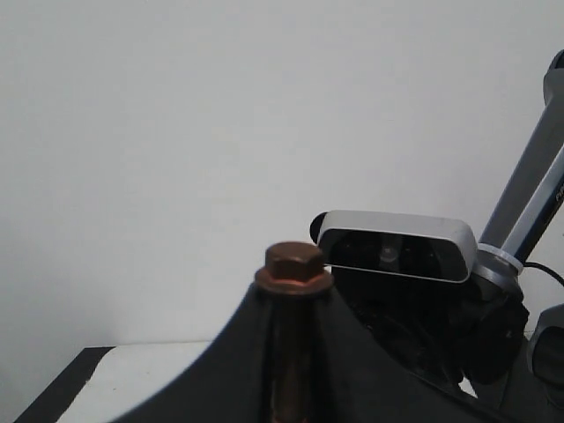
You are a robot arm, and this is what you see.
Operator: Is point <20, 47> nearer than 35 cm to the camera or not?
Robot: No
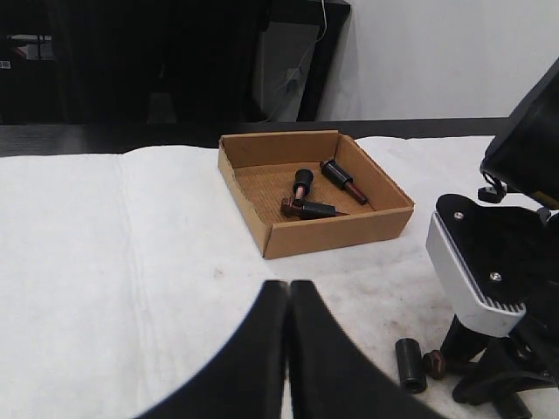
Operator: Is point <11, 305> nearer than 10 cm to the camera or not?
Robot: No
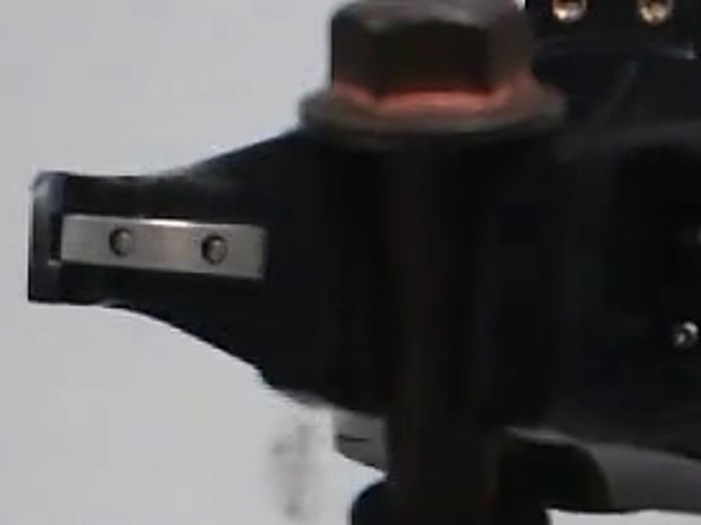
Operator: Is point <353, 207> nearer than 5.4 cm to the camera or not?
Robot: No
